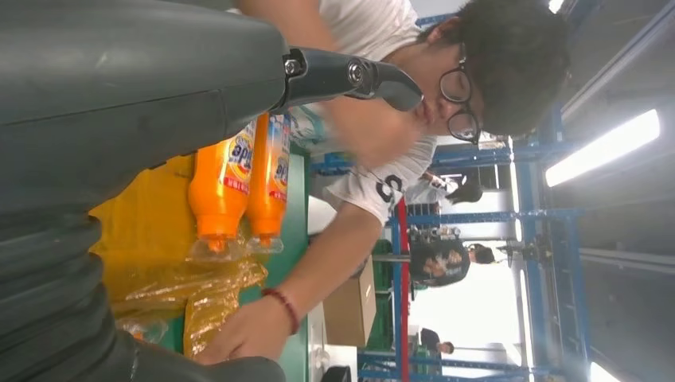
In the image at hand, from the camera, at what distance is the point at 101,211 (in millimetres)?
339
